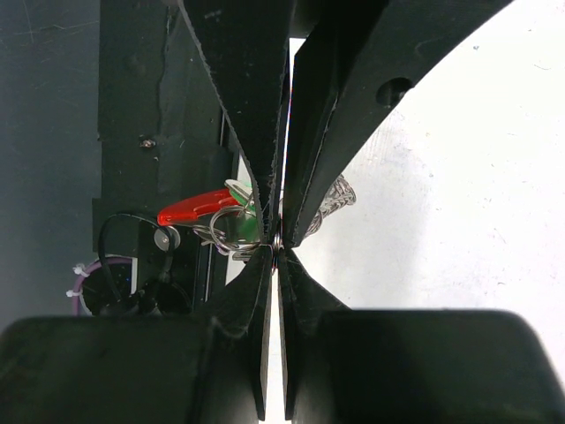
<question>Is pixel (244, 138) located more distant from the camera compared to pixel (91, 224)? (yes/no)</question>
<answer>No.</answer>
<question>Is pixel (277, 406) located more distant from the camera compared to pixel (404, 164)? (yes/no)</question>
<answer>Yes.</answer>
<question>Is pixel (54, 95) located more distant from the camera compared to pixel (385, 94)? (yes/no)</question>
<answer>Yes.</answer>
